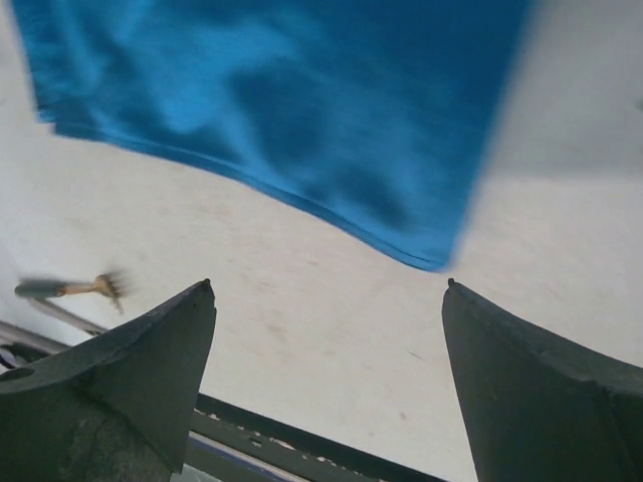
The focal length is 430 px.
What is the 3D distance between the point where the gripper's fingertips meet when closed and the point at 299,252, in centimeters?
9.1

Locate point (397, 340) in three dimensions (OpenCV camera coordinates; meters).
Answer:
(0.042, 0.056, 0.240)

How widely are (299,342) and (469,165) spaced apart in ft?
0.54

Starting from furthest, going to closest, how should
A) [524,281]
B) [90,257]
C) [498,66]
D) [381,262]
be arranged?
[90,257] → [381,262] → [524,281] → [498,66]

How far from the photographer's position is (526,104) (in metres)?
0.15

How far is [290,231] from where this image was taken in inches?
9.17

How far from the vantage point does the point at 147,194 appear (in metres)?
0.27

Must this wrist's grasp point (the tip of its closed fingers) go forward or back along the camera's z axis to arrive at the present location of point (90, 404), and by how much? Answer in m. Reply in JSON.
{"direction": "back", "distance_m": 0.077}

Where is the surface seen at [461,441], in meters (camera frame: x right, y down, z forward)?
(0.086, 0.122, 0.261)

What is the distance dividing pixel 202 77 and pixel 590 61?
0.519 feet

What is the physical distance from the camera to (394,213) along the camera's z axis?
0.19 m

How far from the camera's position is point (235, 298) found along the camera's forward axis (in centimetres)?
28.9

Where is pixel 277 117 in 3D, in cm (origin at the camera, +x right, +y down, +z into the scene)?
(-2.0, -5.5, 19.5)

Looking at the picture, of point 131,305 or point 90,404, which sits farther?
point 131,305

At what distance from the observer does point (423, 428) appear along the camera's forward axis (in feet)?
0.89

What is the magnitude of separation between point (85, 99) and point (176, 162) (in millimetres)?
65

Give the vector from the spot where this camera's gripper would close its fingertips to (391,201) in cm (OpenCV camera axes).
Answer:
(2.9, -3.4, 4.1)

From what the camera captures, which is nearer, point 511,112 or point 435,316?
point 511,112

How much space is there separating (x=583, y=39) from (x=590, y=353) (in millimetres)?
100

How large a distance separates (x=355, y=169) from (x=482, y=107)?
0.193ft

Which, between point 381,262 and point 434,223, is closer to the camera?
point 434,223

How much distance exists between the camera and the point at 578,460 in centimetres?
6.7

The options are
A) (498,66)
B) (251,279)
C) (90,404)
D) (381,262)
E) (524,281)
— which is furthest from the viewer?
(251,279)

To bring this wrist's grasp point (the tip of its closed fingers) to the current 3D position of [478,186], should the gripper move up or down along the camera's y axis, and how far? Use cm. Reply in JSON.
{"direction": "up", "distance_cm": 3.9}

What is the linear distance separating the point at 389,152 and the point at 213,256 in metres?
0.14

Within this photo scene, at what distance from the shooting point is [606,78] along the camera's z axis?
5.26 inches

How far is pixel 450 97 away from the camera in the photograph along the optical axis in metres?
0.16
